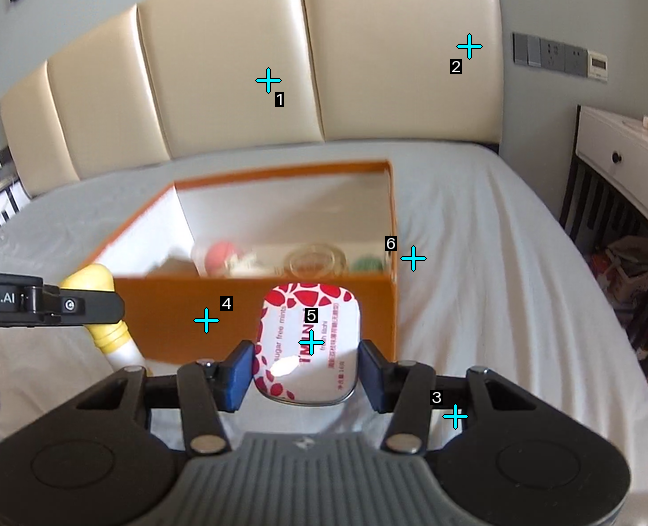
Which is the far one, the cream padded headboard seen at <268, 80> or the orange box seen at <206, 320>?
the cream padded headboard

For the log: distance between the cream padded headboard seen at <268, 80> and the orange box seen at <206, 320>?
68.8 cm

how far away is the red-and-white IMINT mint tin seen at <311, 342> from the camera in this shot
13.0 cm

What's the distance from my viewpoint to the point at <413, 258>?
38.8 cm

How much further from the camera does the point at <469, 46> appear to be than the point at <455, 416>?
38.4 cm

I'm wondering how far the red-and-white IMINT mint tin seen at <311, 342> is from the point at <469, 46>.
77.2 cm

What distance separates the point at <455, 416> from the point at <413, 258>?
21.7 cm

